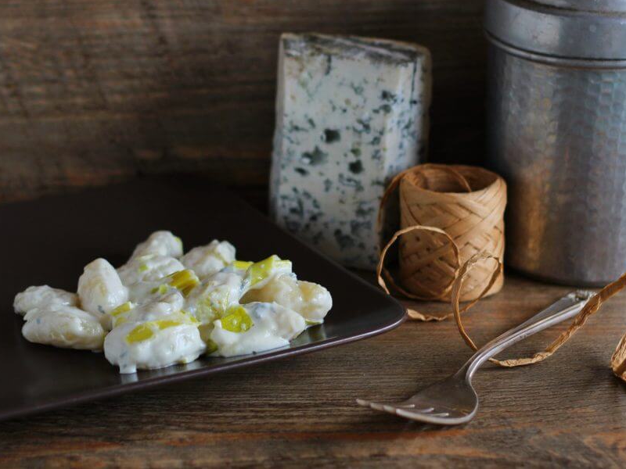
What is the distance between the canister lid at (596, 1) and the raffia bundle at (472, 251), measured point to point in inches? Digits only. 5.4
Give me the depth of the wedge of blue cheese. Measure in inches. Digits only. 30.5
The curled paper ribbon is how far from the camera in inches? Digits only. 28.0
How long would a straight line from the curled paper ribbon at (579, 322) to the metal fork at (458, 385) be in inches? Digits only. 3.0
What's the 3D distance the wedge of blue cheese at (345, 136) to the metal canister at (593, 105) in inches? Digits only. 5.1
